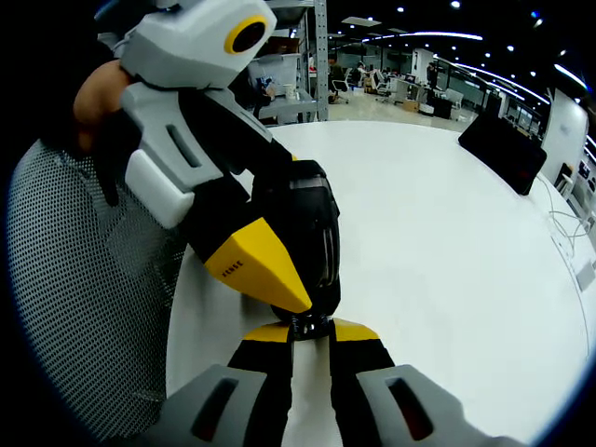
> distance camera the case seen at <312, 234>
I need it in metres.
0.095
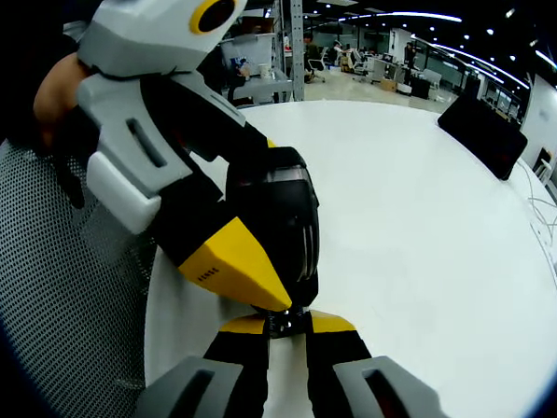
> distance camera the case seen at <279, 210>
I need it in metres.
0.089
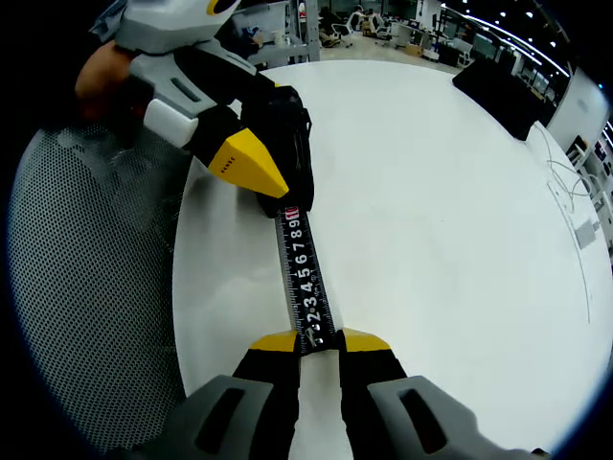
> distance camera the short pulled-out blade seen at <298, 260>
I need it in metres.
0.134
